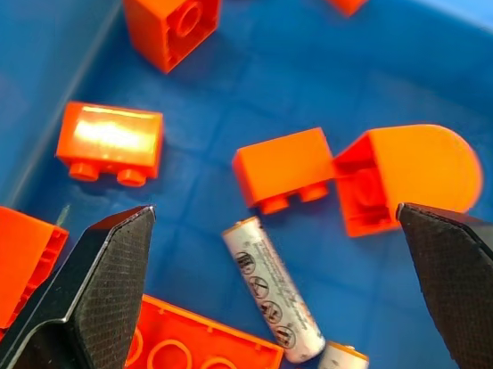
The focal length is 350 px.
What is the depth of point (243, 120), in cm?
14.7
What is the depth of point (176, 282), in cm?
12.6
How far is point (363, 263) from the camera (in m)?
0.137
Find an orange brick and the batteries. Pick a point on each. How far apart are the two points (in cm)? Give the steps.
Orange brick: pixel (192, 363), depth ≈ 10.8 cm
Batteries: pixel (274, 288), depth ≈ 12.0 cm
Gap across the image ≈ 3.4 cm
Depth gap = 12.0 - 10.8 = 1.2 cm
Total distance = √(gap across the image² + depth gap²) = √(3.4² + 1.2²) = 3.6 cm
